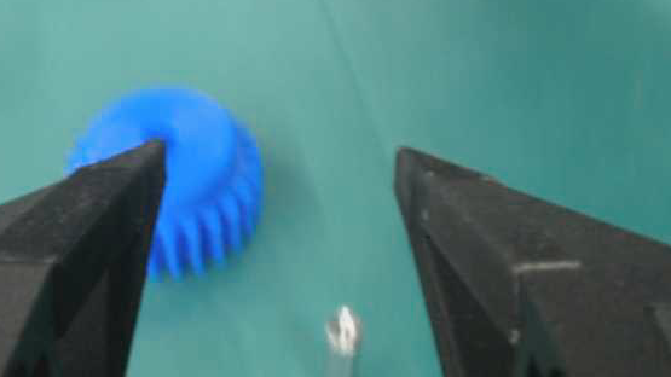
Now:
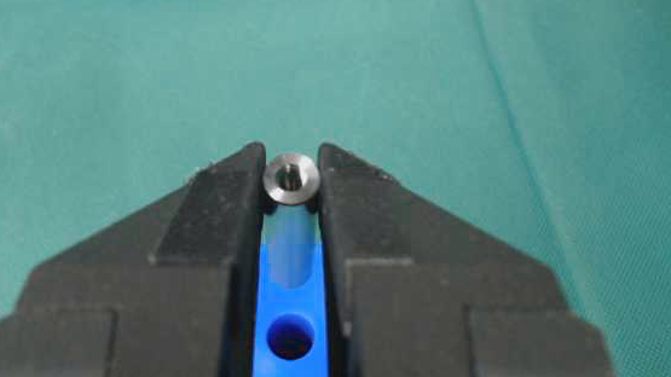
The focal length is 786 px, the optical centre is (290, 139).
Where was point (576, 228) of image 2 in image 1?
[384, 101]
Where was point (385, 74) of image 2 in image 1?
[245, 13]
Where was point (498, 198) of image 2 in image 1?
[327, 85]
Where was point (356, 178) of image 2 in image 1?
on the gripper
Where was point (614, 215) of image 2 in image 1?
[412, 91]
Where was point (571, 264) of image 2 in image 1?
[379, 121]
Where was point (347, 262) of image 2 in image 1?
on the gripper
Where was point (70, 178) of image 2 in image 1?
[0, 86]
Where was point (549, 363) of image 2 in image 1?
on the gripper
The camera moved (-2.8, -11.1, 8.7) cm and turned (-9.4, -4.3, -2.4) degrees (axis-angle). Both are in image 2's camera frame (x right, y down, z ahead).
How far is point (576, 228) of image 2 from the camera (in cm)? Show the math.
Match in image 1: (384, 101)
Lens distortion: small
Without the rotation = (384, 101) rotated by (9.4, 4.3, 2.4) degrees = (452, -26)
Shift in y = -26 - 228 = -254 px
Pixels from centre = -26 - 139 = -165 px
Depth = (focal length × move down - pixels from centre × move ahead) / shift = (786 × (-11.1) - (-165) × 8.7) / (-254) = (-8724.6 - (-1435.5)) / (-254) = -7289.1 / (-254) = 28.7 cm
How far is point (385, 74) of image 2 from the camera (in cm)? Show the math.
Match in image 1: (245, 13)
Lens distortion: small
Without the rotation = (245, 13) rotated by (9.4, 4.3, 2.4) degrees = (312, -124)
Shift in y = -124 - 74 = -198 px
Pixels from centre = -124 - 139 = -263 px
Depth = (focal length × move down - pixels from centre × move ahead) / shift = (786 × (-11.1) - (-263) × 8.7) / (-198) = (-8724.6 - (-2288.1)) / (-198) = -6436.5 / (-198) = 32.5 cm
